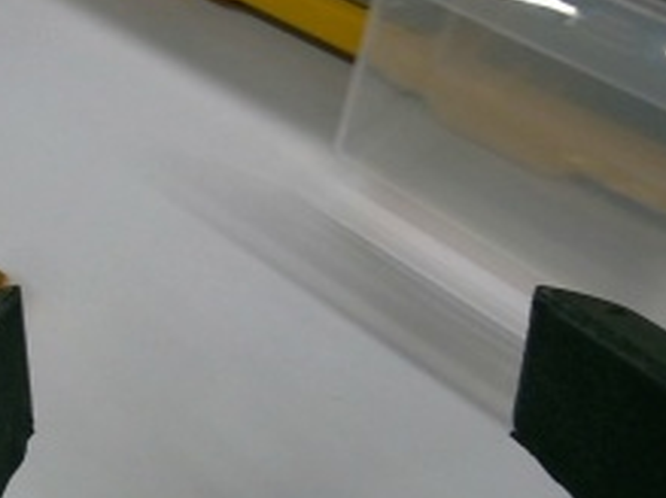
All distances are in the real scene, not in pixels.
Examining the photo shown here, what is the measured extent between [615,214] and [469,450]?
0.379ft

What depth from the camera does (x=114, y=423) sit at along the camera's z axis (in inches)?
6.56

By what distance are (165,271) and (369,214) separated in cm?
7.7

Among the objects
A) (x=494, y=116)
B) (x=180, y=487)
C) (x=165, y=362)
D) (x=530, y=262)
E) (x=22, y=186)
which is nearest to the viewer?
(x=180, y=487)

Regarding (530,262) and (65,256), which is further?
(530,262)

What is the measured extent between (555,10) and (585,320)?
0.09 m

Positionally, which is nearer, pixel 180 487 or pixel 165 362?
pixel 180 487

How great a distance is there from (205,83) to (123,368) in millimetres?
141

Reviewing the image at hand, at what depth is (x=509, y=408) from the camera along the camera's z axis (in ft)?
0.65

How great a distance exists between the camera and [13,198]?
0.693 ft

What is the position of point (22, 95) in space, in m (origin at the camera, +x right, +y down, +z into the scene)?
(-0.122, -0.061, 0.248)

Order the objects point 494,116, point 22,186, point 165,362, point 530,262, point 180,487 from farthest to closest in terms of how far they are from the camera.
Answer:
point 494,116
point 530,262
point 22,186
point 165,362
point 180,487

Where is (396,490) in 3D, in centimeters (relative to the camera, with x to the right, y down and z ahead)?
(1.6, 6.2, 17.2)

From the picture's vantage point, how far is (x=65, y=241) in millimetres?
204

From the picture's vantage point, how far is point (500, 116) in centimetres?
26.0

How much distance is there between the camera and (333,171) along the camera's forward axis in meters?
0.25

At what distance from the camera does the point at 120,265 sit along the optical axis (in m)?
0.20

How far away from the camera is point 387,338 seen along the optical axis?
0.20m

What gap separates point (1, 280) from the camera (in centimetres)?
17.9

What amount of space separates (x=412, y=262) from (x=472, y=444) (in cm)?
6.6

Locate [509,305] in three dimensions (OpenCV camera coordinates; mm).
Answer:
(55, 18, 224)

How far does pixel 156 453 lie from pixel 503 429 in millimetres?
96
